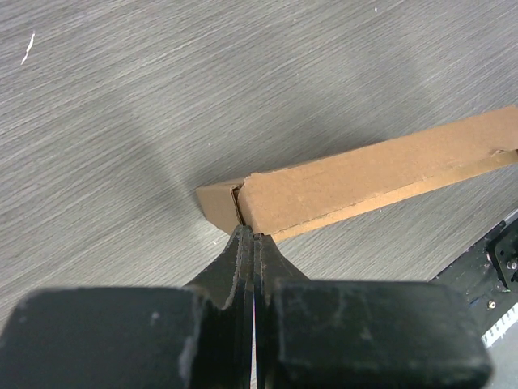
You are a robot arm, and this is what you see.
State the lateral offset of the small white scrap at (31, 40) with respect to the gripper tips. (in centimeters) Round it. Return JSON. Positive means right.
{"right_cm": -16}
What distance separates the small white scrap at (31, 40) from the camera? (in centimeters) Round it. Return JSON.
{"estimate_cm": 23}
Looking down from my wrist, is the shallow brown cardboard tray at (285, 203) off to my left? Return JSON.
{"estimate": false}
